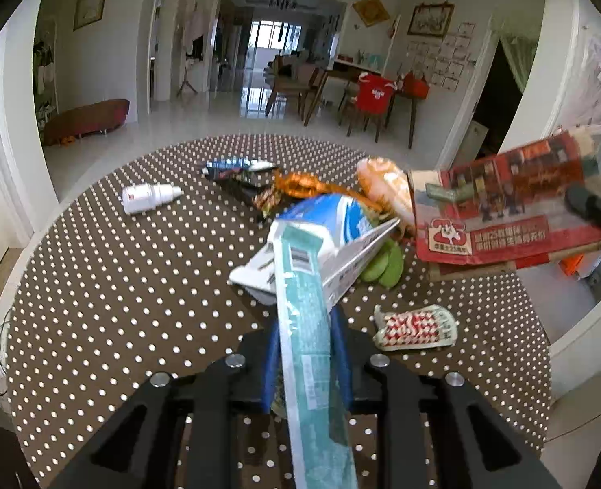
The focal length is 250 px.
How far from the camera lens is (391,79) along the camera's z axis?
11.193 feet

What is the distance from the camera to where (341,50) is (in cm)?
349.0

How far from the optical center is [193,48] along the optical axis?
2912 millimetres

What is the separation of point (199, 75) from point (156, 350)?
15.366 ft

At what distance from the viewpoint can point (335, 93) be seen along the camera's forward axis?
3.770 m

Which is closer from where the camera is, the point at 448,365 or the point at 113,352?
the point at 113,352

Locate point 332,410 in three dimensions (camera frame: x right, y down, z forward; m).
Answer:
(0.012, 0.063, 0.080)

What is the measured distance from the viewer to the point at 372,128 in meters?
3.286

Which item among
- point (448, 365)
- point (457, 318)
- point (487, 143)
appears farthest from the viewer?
point (487, 143)

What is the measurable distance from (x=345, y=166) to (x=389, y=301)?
210 millimetres

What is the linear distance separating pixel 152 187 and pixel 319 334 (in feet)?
0.642

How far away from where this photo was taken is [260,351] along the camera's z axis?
0.082 metres

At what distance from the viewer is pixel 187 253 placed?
0.173 m

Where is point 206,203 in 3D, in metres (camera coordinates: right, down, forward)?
(-0.086, -0.037, 0.216)

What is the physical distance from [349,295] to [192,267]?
0.113 meters

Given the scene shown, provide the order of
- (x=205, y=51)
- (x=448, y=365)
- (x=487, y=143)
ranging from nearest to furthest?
1. (x=448, y=365)
2. (x=487, y=143)
3. (x=205, y=51)

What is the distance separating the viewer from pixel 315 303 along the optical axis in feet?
0.360

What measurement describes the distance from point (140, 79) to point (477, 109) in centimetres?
410.2

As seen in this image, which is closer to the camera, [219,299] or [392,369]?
[392,369]

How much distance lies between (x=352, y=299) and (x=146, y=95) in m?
3.599

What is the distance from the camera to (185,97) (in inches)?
128.74

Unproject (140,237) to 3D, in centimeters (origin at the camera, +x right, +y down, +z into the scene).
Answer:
(-13.0, -0.6, 17.3)

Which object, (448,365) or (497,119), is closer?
(448,365)
